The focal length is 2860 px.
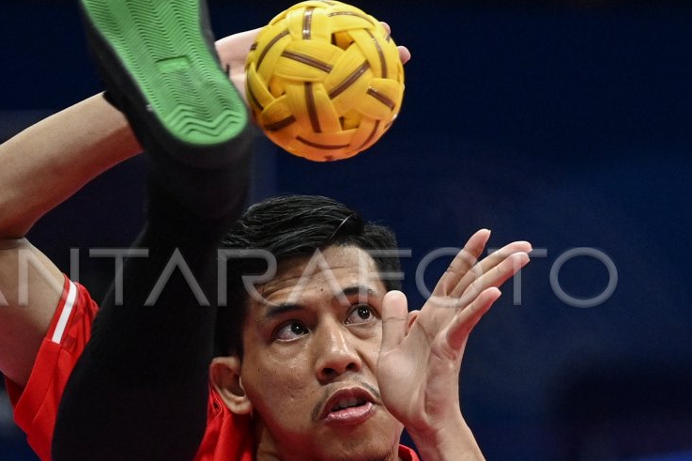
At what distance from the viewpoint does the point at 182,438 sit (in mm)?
5574

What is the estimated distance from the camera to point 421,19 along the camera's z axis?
55.5ft

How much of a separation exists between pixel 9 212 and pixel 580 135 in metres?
11.4

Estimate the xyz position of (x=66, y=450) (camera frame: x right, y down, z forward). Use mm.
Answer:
(-548, 430, 5596)

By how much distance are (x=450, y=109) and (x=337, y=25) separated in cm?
1108

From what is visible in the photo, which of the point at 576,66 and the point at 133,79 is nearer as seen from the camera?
the point at 133,79

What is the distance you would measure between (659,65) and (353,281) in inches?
436

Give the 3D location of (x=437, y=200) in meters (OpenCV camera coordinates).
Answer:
(0.53, -0.18, 16.79)

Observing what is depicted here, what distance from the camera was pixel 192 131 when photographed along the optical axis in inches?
191

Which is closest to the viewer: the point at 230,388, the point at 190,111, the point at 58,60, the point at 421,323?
the point at 190,111

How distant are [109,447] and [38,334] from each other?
1112mm

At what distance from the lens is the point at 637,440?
16291 millimetres

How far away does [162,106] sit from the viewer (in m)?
4.94

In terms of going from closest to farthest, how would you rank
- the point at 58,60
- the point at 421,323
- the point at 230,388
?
the point at 421,323 → the point at 230,388 → the point at 58,60

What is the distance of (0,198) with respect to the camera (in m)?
6.08

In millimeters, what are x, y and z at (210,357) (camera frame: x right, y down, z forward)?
(-266, 250, 5637)

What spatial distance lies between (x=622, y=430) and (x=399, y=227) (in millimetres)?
1744

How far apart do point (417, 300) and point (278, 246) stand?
7952mm

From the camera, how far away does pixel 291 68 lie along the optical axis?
5841 mm

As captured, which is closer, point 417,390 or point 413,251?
point 417,390

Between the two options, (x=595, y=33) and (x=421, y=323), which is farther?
(x=595, y=33)

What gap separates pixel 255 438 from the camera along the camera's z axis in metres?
7.24

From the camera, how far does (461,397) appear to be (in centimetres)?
1638
